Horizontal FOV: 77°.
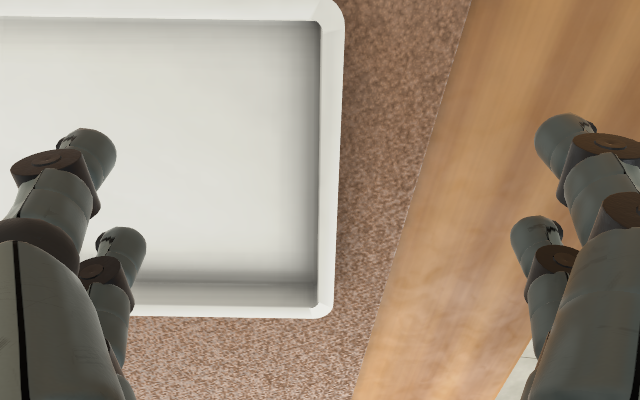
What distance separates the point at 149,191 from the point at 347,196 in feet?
0.593

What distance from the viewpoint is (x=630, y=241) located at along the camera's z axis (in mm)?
65

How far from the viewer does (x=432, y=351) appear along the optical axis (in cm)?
49.4

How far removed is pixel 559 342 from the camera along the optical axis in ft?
0.177

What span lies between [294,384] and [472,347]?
0.227 meters

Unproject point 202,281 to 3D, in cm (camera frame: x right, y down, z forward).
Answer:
(-12.2, 8.5, 42.1)

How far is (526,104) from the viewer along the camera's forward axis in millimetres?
335

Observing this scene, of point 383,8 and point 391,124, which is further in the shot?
point 391,124

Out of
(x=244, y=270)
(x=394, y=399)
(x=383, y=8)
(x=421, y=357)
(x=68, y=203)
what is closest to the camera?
(x=68, y=203)

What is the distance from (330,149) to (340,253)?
0.449 feet

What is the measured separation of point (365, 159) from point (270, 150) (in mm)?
83

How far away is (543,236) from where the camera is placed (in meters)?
0.129

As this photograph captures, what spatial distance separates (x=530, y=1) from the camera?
0.970 feet

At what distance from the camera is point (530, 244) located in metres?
0.130

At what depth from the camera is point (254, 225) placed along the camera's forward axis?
386 millimetres

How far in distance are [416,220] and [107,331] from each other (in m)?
0.327

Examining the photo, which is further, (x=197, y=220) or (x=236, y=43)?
(x=197, y=220)

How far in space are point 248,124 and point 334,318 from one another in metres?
0.244

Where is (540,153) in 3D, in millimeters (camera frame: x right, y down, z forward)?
(66, -14, 120)

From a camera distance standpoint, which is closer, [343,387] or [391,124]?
[391,124]

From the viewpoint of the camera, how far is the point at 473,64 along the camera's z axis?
31.9 centimetres

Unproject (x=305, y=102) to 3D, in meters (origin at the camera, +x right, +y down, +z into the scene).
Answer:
(-0.012, -0.078, 0.324)

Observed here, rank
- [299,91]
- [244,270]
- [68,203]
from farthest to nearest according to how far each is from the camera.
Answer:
1. [244,270]
2. [299,91]
3. [68,203]
